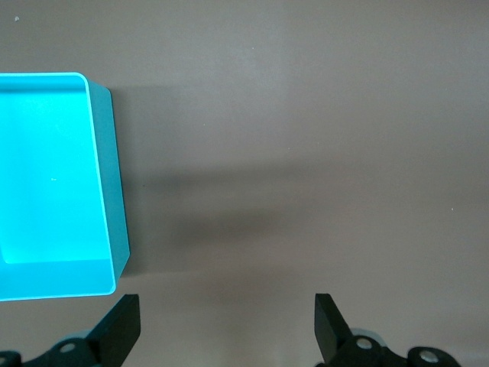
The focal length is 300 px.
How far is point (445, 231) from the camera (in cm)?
57.8
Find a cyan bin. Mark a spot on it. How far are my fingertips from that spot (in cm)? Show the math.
Where the fingertips would meet: pixel (228, 298), depth ≈ 16.4 cm
Cyan bin: pixel (65, 244), depth ≈ 53.1 cm
Ahead = object depth − fingertip depth = 53.1 − 16.4 = 36.7 cm
Right of the fingertips ≈ -31.8 cm
Down from the fingertips ≈ 4.2 cm
Total distance = √(ahead² + right² + down²) = √(36.7² + (-31.8)² + 4.2²) = 48.7 cm
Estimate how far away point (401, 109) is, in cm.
51.4
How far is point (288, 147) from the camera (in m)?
0.517
